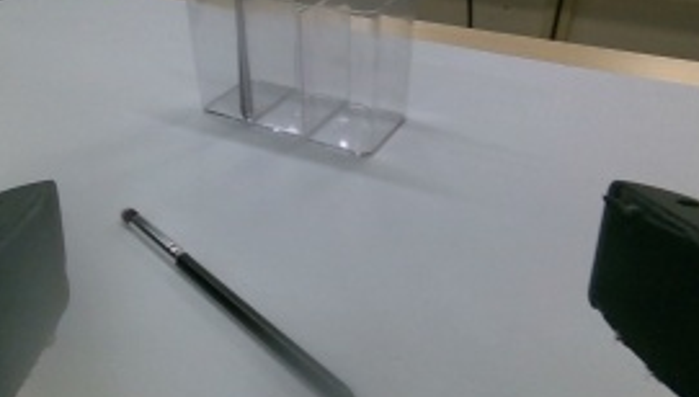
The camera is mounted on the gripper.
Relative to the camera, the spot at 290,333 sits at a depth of 221 mm.
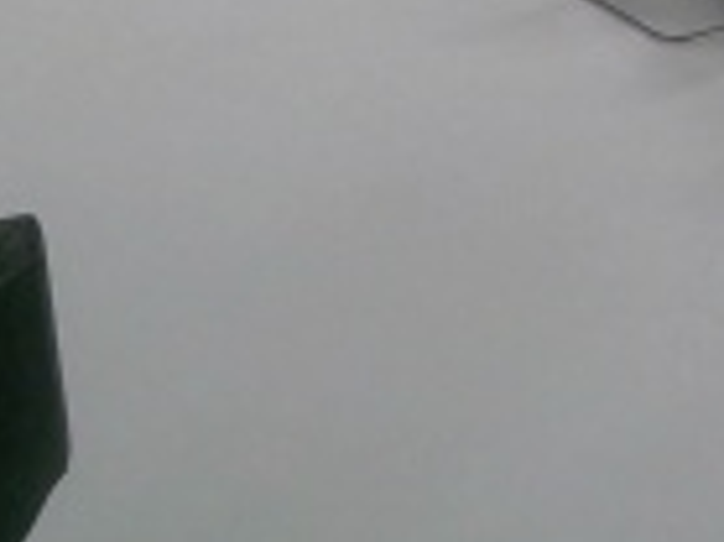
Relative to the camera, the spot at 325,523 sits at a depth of 214 mm.
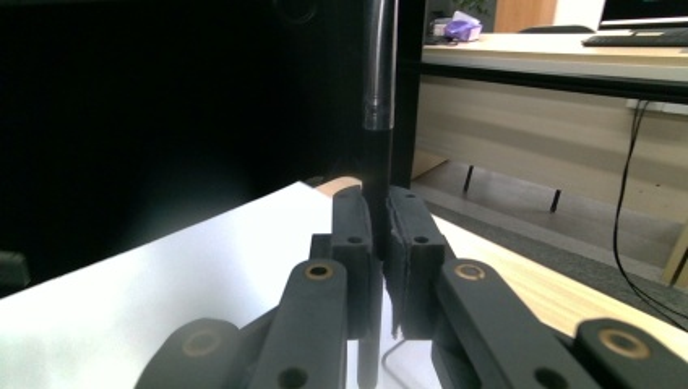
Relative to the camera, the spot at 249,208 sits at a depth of 546 mm.
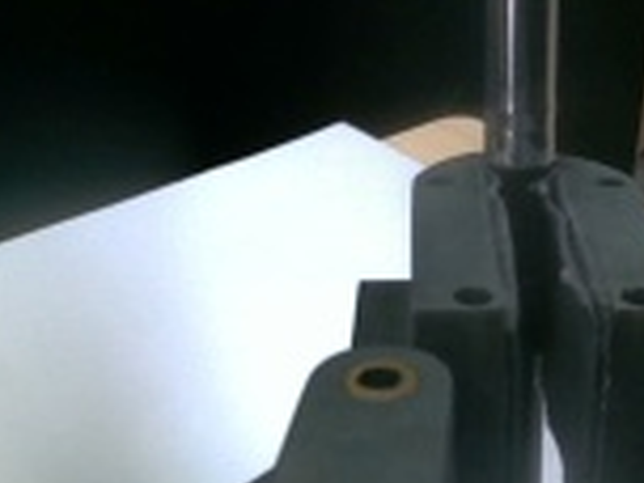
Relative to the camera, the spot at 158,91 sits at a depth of 925 mm.
